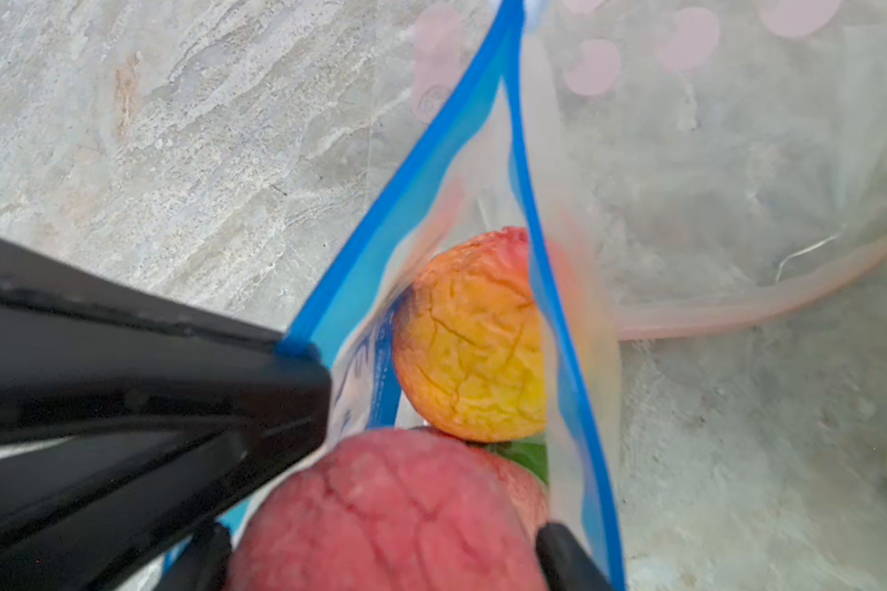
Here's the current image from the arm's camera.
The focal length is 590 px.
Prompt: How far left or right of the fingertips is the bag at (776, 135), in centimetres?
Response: Close to 15.8 cm right.

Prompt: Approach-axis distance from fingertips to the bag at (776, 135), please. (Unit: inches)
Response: Roughly 6.8 in ahead of the tips.

